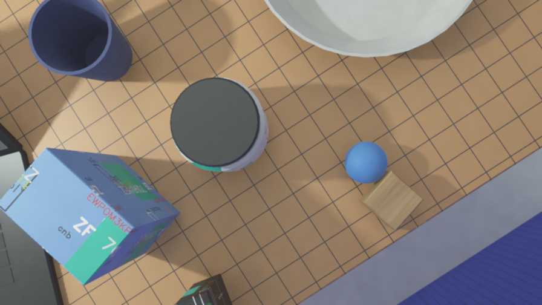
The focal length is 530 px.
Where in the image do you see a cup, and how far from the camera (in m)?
[78, 40], 0.551 m

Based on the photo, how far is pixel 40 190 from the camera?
0.403 meters

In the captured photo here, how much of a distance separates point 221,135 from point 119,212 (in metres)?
0.112

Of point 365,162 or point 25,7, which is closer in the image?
point 365,162

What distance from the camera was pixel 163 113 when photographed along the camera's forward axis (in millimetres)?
568

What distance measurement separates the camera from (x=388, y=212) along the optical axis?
0.512 meters

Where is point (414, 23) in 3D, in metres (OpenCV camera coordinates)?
(0.151, -0.136, 0.556)

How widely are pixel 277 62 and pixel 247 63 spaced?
3.3 centimetres

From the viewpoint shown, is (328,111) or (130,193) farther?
(328,111)

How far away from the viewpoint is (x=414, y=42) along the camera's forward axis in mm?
520

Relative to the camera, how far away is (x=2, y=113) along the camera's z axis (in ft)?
1.887

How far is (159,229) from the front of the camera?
520 millimetres

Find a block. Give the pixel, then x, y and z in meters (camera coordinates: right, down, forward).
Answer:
(391, 200), at (0.117, 0.046, 0.512)

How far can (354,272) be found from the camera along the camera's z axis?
4.206 feet

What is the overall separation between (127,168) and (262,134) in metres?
0.161

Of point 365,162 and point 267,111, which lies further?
point 267,111

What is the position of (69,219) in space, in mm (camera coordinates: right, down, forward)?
(-153, 51, 401)

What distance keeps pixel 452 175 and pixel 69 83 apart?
420 mm

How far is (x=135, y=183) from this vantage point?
1.704ft

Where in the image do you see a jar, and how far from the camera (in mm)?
(219, 124), 464 mm

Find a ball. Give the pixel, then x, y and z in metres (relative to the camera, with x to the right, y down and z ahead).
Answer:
[366, 162], at (0.093, 0.010, 0.514)
